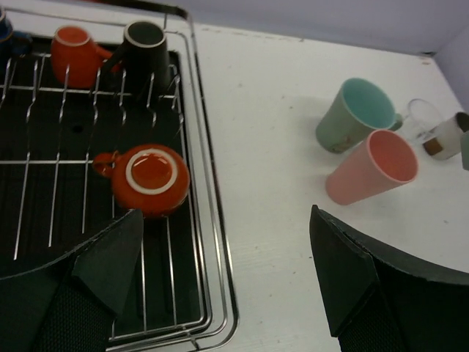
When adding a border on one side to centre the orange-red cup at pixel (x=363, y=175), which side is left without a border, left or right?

left

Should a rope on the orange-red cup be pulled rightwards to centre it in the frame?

no

